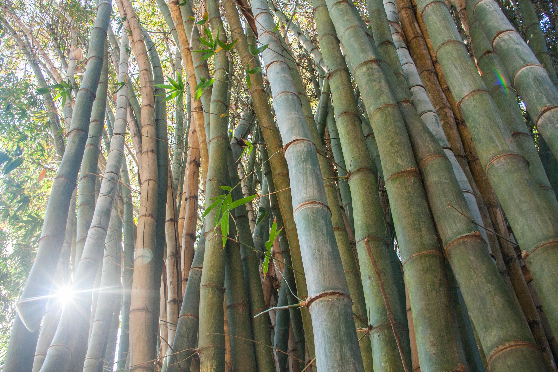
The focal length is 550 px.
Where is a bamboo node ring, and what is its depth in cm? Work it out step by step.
Pixel: (325, 295)
Endpoints: (301, 305), (349, 295)
Size in the image = √((349 − 301)² + (305 − 295)²) = 49 px
Physical size ≈ 10.7 cm
Depth = focal length × physical size ÷ size in the image = 550 × 10.7 ÷ 49 = 120.1 cm
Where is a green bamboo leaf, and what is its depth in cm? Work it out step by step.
Pixel: (225, 226)
Endpoints: (224, 246), (225, 211)
Size in the image = √((225 − 224)² + (246 − 211)²) = 35 px
Physical size ≈ 10.2 cm
Depth = focal length × physical size ÷ size in the image = 550 × 10.2 ÷ 35 = 160.3 cm
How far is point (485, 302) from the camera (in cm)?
122.3
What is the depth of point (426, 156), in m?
1.504
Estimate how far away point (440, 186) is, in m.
1.438
